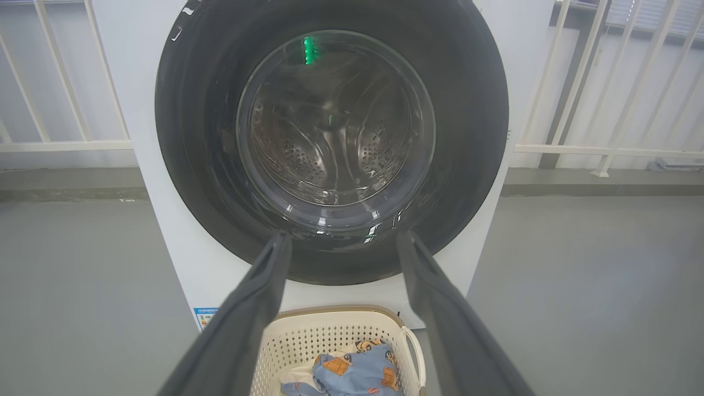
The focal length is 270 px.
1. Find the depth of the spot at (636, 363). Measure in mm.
Roughly 550 mm
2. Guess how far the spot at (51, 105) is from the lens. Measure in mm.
Roughly 1023 mm
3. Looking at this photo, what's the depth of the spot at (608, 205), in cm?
Roughly 124.8 cm
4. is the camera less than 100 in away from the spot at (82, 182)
Yes
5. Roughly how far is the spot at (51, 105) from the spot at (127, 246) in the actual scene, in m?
Roughly 0.720 m
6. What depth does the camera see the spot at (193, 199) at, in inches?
Roughly 15.2 in
